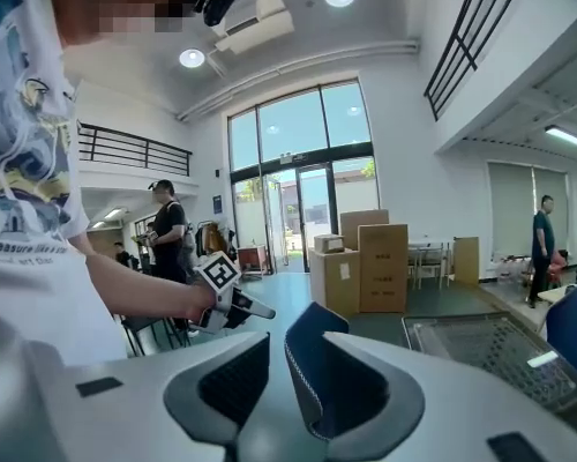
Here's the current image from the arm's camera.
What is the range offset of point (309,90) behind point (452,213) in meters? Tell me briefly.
Just about 1.13 m.
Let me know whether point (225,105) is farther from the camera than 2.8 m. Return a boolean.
true
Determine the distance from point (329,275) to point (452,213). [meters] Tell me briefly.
My estimate is 2.98 m.
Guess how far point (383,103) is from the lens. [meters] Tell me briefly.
Roughly 3.00 m.
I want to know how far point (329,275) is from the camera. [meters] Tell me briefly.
It's about 1.90 m away.
